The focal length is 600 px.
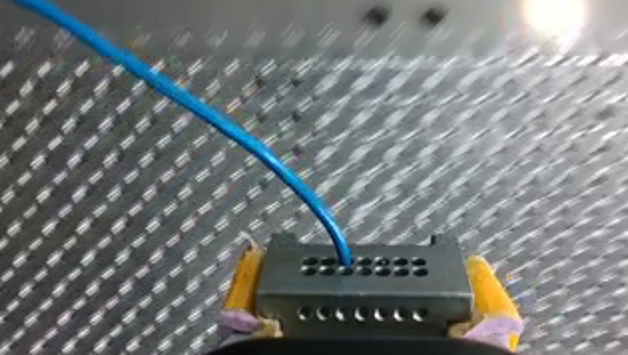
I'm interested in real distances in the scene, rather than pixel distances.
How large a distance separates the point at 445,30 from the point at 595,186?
0.432 feet

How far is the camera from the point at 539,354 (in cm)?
38.8

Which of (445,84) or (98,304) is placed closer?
(445,84)

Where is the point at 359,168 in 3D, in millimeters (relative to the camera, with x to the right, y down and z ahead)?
(27, -5, 349)

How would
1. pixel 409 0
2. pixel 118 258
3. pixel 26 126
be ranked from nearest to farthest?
pixel 409 0, pixel 26 126, pixel 118 258

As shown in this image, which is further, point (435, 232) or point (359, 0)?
point (435, 232)

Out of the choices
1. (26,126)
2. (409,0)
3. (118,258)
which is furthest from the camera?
(118,258)

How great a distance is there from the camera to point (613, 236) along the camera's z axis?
0.360 m

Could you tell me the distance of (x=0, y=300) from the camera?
0.382m

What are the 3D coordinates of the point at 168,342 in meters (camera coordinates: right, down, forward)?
(-0.092, 0.105, 0.390)

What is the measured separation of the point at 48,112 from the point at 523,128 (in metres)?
0.266

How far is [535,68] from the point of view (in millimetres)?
328

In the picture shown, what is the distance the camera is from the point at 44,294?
38.0 cm

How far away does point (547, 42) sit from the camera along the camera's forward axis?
12.71 inches

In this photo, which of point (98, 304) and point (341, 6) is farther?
point (98, 304)

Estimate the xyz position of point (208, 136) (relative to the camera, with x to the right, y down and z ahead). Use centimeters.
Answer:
(-6.0, -2.3, 34.5)

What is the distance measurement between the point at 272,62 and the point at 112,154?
0.105 meters

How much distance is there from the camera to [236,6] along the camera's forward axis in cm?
32.2

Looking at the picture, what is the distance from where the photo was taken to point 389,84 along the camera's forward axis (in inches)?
13.12

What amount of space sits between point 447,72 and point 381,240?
10.8 cm

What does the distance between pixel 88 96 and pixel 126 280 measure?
0.113 metres

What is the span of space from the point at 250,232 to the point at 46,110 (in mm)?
130

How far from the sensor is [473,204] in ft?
1.165
